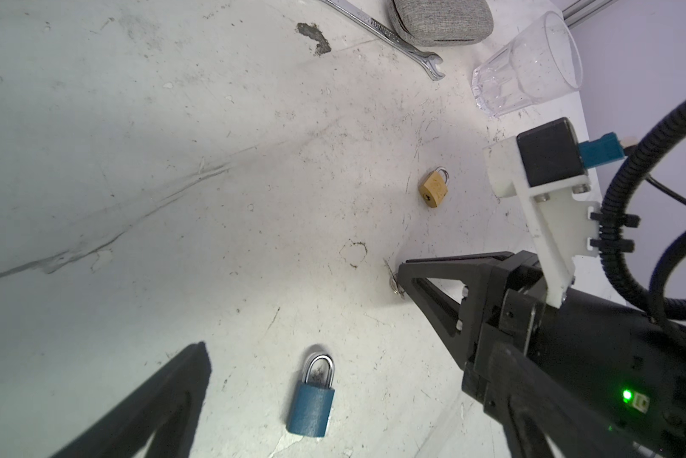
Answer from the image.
Filling the blank in 'the blue padlock @ (310, 409) is to the ___ of the brass padlock @ (435, 186)', which word makes it false, left or right? Return JSON.
Answer: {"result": "right"}
If the blue padlock @ (310, 409) drifted to the left in the image, would it gain clearance from the brass padlock @ (435, 186)? Return JSON.
Answer: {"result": "yes"}
Would it be accurate to say the brass padlock @ (435, 186) is farther from the camera than the blue padlock @ (310, 409)? Return JSON.
Answer: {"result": "yes"}
If a robot planned a grasp for the grey case @ (438, 10) assuming it was the size of the blue padlock @ (310, 409), would it underestimate or overestimate the object's width? Return JSON.
Answer: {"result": "underestimate"}
Would a photo of the blue padlock @ (310, 409) taken from the same distance as one of the grey case @ (438, 10) show it larger? Return JSON.
Answer: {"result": "no"}
